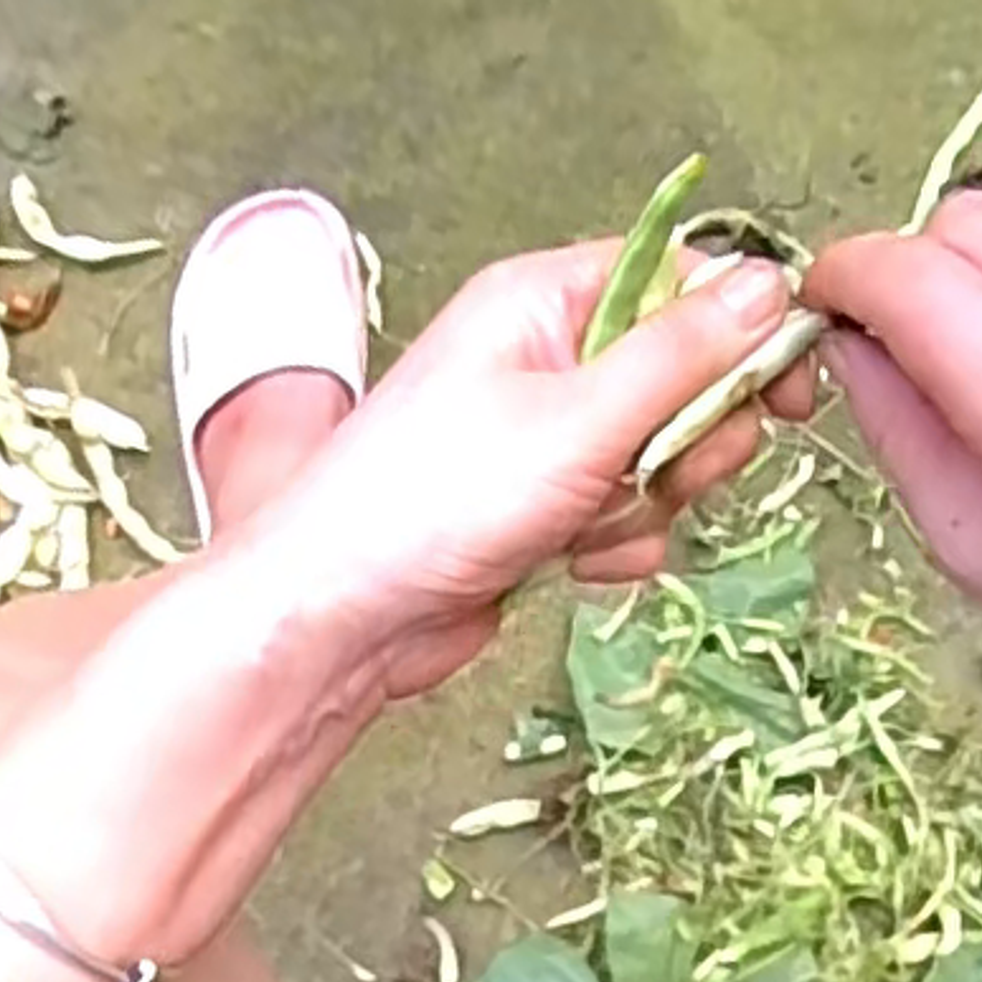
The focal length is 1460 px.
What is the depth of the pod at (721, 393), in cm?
31.8
